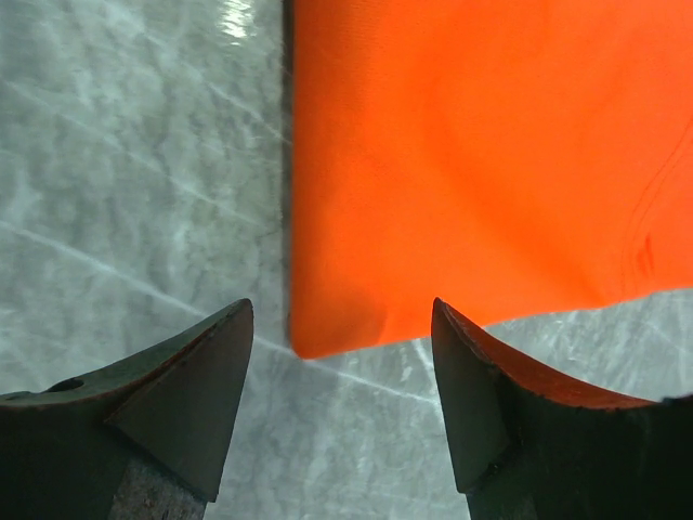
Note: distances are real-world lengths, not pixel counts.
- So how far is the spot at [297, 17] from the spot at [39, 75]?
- 0.080 m
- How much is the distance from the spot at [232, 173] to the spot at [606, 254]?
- 0.203 m
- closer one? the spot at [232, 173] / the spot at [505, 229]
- the spot at [232, 173]
